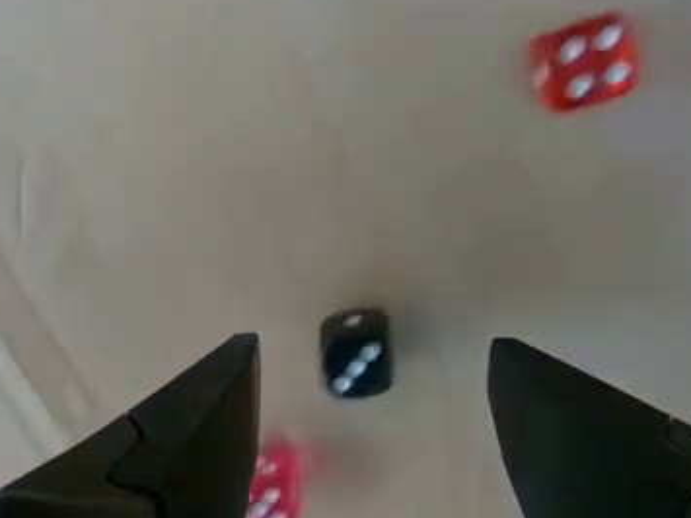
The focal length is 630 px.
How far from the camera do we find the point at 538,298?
0.423 feet

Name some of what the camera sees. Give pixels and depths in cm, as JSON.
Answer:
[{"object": "black die", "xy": [353, 353], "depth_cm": 12.0}, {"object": "pink-red die", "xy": [271, 483], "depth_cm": 13.4}, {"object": "red die", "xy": [582, 61], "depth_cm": 10.9}]

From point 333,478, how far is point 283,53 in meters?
0.092

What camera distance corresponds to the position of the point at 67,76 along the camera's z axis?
123mm

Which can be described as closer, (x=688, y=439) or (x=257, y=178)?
(x=688, y=439)

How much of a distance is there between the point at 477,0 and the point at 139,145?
7.0cm

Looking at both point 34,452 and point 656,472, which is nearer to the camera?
point 656,472

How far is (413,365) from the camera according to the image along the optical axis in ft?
0.440

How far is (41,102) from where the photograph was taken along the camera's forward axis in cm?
12.4

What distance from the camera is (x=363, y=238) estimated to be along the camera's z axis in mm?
128

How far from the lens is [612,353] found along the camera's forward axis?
0.430 feet

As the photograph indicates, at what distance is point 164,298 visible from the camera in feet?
0.439

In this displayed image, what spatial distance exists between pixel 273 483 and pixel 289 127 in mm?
75

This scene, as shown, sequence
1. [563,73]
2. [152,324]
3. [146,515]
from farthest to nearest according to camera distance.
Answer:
[152,324]
[563,73]
[146,515]

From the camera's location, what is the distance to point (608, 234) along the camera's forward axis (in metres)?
0.125

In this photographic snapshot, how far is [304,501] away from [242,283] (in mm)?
54

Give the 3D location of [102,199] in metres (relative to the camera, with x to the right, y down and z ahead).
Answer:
(-0.051, -0.012, 0.129)

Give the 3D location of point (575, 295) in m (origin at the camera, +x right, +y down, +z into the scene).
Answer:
(0.046, 0.007, 0.128)
